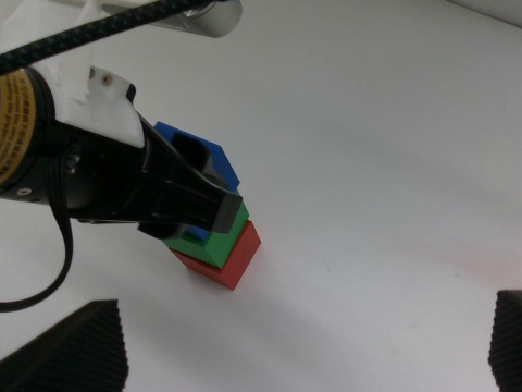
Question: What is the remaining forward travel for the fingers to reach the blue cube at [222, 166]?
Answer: About 199 millimetres

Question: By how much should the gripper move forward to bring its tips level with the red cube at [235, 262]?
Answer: About 251 millimetres

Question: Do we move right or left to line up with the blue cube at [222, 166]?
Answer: Left

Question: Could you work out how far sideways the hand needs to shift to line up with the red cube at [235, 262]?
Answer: Left: 56 millimetres

